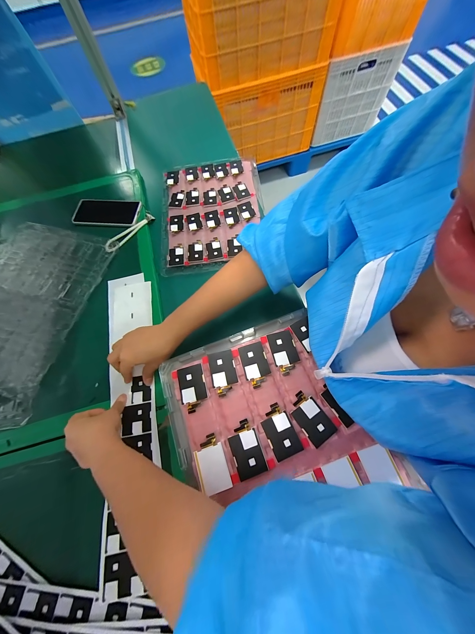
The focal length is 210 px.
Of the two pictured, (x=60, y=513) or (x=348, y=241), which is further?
(x=60, y=513)

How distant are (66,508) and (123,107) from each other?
3.341ft

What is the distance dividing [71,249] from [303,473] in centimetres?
59.6

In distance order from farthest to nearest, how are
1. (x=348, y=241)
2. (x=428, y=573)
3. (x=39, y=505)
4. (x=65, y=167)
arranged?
(x=65, y=167) > (x=39, y=505) > (x=348, y=241) > (x=428, y=573)

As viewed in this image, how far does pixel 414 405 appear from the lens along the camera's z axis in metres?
0.155

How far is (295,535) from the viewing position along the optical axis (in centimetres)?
11.9

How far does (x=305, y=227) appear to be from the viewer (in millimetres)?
238

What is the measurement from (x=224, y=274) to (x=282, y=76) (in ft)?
4.516

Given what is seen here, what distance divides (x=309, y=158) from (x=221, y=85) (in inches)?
29.48

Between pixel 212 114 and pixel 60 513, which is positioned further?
pixel 212 114

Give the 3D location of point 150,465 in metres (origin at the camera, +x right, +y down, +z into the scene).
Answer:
(-0.098, 0.166, 0.231)

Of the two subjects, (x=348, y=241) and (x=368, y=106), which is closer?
(x=348, y=241)

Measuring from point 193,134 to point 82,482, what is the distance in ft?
3.714

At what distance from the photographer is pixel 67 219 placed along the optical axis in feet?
1.834

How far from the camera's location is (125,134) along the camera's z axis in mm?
689

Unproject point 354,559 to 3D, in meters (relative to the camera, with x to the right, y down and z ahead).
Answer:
(0.057, 0.119, 0.101)

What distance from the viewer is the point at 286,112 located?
1179mm

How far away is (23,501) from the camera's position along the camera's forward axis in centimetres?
32.5

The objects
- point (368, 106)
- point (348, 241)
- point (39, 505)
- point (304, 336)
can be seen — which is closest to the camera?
point (348, 241)

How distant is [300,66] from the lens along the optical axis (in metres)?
1.046

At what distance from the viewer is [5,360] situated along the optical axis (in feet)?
1.218

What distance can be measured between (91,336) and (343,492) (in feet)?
1.545

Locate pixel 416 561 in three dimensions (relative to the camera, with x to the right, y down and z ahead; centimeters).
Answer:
(7.8, 10.5, 8.9)
